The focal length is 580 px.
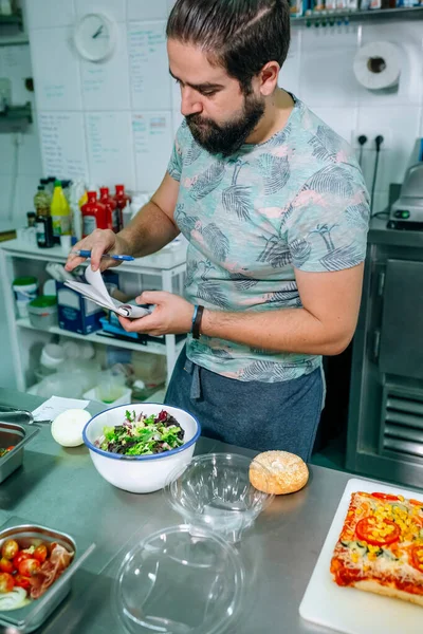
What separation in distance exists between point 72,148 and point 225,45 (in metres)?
2.09

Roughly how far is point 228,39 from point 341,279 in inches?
20.3

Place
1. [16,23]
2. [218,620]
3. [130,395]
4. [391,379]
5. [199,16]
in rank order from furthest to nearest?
1. [16,23]
2. [130,395]
3. [391,379]
4. [199,16]
5. [218,620]

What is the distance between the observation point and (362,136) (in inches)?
96.1

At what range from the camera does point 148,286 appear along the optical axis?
9.57 feet

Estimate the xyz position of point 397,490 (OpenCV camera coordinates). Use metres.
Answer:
(0.34, 0.32, 1.08)

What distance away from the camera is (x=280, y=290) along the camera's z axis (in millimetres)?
1364

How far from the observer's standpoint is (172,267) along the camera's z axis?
2428 millimetres

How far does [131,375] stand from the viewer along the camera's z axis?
2875 millimetres

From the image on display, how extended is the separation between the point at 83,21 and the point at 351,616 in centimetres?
278

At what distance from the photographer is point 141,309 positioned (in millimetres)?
1293

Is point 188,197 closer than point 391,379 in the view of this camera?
Yes

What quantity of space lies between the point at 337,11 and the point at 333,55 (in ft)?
0.66

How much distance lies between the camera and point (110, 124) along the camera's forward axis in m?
2.89

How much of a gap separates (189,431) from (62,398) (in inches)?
18.4

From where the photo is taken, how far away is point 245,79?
3.83 ft

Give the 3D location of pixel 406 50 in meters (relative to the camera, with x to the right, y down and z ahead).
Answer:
(0.77, -1.06, 2.31)

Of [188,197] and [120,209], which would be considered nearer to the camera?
[188,197]

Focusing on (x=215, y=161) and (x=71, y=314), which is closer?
(x=215, y=161)

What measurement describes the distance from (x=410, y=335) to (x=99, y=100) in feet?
6.12

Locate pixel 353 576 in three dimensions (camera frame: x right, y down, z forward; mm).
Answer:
(208, 380, 852)

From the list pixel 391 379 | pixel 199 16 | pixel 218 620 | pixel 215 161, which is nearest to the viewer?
pixel 218 620

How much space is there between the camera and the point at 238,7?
109 centimetres
